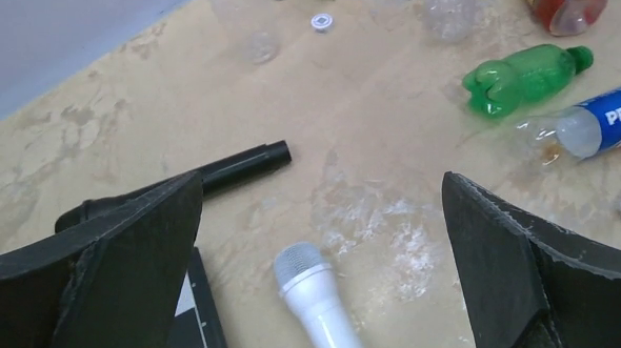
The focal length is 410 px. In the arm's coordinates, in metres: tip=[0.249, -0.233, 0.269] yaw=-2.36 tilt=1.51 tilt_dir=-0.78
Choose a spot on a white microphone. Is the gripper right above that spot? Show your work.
White microphone: pixel (305, 278)
Going straight down, the gripper lands at: (365, 325)
Error right in the image ~ -0.044 m
Error up in the image ~ 0.027 m
Image right, in the arm's axes = (cos(yaw), sin(yaw)) = (cos(-2.36), sin(-2.36)) = (-0.710, -0.704)
Image up, in the arm's axes = (-sin(yaw), cos(yaw)) = (0.704, -0.710)
Move = error right * image right + error up * image up = -0.044 * (-0.710, -0.704) + 0.027 * (0.704, -0.710) = (0.050, 0.012) m
Goal = tip + move = (0.249, -0.233) + (0.050, 0.012) = (0.299, -0.221) m
Distance to move = sqrt(0.050**2 + 0.012**2) = 0.051 m
Lined up (within 0.02 m)? 0.051 >= 0.02, so no
